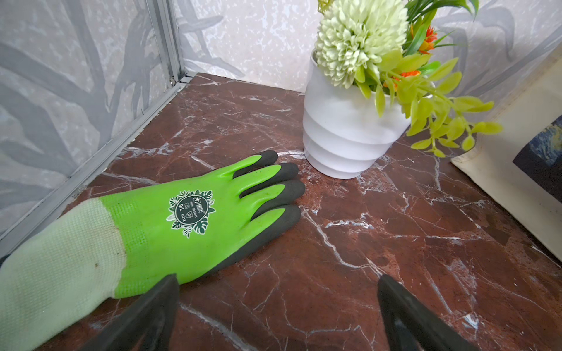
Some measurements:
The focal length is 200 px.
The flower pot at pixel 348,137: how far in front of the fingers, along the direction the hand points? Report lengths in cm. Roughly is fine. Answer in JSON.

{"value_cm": 13}

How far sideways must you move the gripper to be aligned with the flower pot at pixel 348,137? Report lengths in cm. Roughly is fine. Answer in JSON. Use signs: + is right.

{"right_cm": 7}

